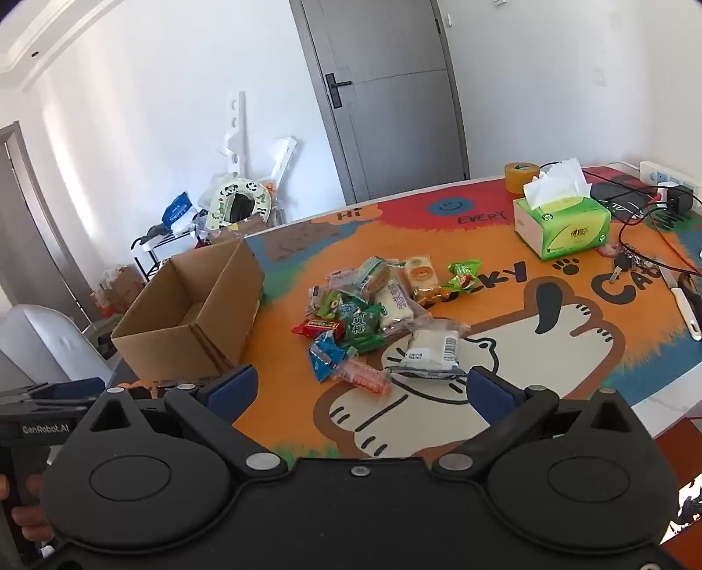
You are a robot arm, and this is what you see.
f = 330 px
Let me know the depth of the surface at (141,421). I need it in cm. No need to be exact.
6 cm
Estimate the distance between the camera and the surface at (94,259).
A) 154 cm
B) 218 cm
B
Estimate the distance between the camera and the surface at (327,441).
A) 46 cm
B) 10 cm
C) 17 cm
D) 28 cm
D
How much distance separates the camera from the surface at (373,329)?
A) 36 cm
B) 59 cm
A
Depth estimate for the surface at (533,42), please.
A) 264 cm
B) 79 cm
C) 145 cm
B
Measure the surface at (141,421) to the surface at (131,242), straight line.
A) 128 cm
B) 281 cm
B
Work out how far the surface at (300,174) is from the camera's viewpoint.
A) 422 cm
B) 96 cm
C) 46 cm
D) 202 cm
D
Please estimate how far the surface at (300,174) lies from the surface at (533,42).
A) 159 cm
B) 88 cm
A
